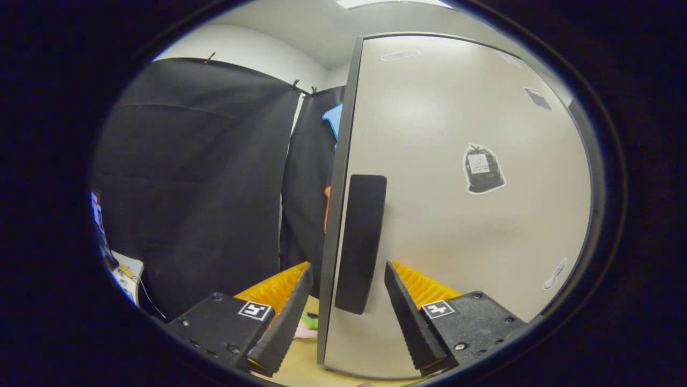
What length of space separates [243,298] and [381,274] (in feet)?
0.435

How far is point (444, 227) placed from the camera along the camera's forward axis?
13.8 centimetres

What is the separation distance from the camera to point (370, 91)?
0.184m

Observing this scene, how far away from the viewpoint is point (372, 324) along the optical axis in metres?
0.156

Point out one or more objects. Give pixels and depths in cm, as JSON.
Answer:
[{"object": "dark handle", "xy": [360, 242], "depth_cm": 14.4}]

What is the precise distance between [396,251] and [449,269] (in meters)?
0.060

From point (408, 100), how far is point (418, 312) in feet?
0.728

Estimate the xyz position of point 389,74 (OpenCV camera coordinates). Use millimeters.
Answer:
(62, -191, 173)

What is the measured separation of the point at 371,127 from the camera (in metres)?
0.180

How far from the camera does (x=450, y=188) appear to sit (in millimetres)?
138

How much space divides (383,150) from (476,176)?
0.101 m

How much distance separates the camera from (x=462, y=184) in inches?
5.23

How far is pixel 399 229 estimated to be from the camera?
0.517ft

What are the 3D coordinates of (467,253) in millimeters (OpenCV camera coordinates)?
(115, 60, 124)

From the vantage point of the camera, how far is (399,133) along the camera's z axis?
0.539ft
